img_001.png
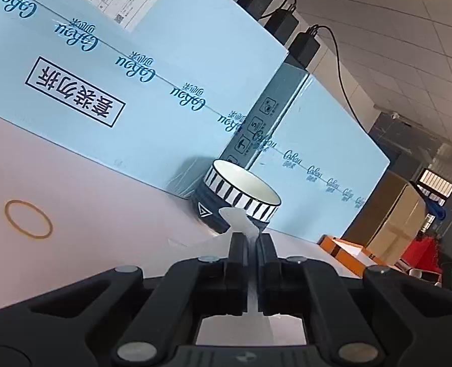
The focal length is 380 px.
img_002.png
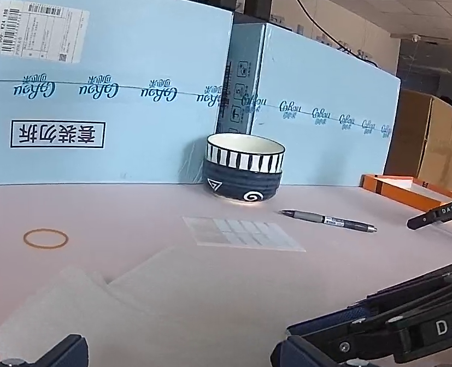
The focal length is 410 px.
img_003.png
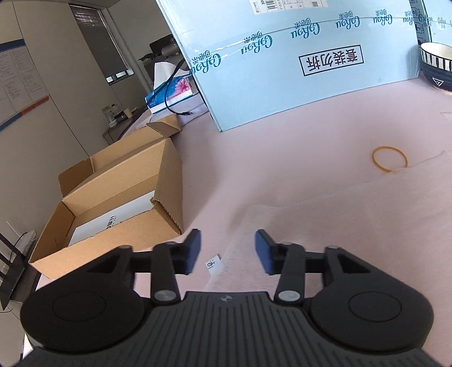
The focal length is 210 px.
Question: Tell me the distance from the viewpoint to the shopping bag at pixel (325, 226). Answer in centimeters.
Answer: 16.0 cm

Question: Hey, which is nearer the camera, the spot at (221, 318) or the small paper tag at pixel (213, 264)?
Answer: the spot at (221, 318)

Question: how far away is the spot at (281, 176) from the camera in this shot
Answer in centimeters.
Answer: 22.7 cm

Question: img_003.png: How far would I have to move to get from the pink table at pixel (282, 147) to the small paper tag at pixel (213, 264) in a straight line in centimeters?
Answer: 17.3 cm

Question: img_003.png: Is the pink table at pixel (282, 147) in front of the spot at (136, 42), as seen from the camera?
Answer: yes

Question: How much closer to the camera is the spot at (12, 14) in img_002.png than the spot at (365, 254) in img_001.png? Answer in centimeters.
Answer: 64.7 cm

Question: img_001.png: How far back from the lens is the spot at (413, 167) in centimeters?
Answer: 573.7 cm

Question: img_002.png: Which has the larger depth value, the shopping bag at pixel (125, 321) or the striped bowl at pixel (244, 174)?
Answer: the striped bowl

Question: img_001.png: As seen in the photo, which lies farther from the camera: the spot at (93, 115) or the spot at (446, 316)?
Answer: the spot at (93, 115)

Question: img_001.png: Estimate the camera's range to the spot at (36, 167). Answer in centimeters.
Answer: 35.1 cm

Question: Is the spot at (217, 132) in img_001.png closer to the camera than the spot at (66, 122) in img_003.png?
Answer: yes

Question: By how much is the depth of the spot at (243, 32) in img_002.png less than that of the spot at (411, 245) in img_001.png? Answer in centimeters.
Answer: 89.6 cm

